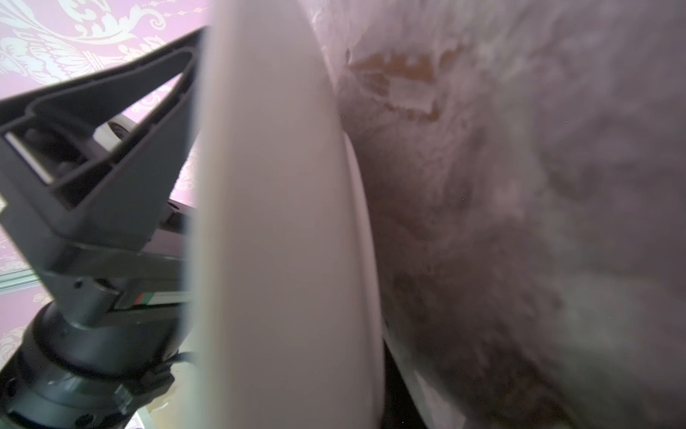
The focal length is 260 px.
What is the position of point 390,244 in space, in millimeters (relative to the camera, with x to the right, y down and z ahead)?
(16, 9, 87)

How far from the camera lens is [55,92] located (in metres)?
0.086

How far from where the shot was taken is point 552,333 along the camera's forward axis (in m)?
0.039

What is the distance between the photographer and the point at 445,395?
0.073m

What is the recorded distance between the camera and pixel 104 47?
1.101 feet

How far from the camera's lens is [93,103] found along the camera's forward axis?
9.2 cm

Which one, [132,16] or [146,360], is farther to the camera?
[132,16]

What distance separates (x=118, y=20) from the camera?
1.030 ft

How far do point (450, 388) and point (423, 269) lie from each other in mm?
31

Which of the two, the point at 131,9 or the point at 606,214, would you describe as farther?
the point at 131,9

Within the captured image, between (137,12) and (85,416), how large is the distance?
402 millimetres

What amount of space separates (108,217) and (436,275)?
88 millimetres

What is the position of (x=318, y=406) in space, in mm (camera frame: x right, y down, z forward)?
(-5, 37, 54)

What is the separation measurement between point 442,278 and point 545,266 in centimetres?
2.7

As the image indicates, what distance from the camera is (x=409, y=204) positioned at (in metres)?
0.070

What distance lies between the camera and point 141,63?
95 mm

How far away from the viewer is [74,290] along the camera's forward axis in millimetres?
82

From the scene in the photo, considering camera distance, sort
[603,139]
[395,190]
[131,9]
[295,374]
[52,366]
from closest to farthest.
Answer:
[603,139] < [295,374] < [395,190] < [52,366] < [131,9]

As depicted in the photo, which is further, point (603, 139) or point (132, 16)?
point (132, 16)

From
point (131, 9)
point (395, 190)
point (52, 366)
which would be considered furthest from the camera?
point (131, 9)

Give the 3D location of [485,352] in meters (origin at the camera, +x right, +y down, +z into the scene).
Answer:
(0.030, 0.027, 0.054)

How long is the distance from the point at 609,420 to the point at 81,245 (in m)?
0.109
